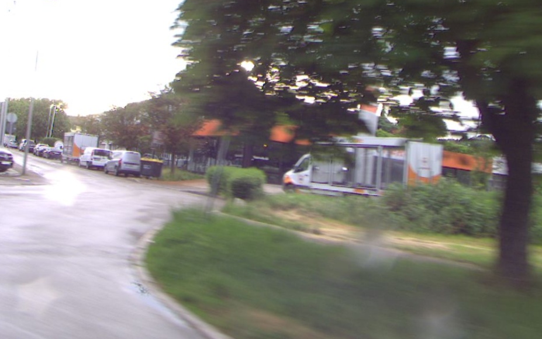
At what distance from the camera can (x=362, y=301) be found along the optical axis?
6718mm

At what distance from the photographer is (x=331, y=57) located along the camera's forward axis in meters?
5.26

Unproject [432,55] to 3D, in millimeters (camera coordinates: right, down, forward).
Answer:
(1359, -925, 4976)

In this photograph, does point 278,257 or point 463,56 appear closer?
point 463,56

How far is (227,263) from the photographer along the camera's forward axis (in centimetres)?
803

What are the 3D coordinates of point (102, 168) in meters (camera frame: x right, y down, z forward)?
(-14.18, -0.09, 47.77)

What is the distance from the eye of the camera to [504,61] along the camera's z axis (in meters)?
4.34

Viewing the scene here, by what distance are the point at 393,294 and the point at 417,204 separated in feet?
46.0

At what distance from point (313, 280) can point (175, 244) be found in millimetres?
2700

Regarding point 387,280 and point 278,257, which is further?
point 278,257

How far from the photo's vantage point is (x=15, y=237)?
941 centimetres

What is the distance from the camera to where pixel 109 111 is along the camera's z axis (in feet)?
164

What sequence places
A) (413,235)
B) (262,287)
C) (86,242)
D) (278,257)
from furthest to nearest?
(413,235)
(86,242)
(278,257)
(262,287)

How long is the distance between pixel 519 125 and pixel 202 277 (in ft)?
15.5

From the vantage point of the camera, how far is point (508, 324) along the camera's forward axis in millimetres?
5883

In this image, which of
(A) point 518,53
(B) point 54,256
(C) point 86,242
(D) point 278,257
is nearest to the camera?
(A) point 518,53

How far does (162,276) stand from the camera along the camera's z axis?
7.67 meters

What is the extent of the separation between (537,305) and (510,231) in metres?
1.24

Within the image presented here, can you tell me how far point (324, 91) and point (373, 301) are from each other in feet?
9.83

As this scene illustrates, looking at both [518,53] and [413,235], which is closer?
[518,53]

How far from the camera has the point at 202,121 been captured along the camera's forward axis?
7.79 meters

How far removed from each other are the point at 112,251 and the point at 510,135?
634 cm

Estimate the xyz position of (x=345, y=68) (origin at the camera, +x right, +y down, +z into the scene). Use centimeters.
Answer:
(65, -86, 517)
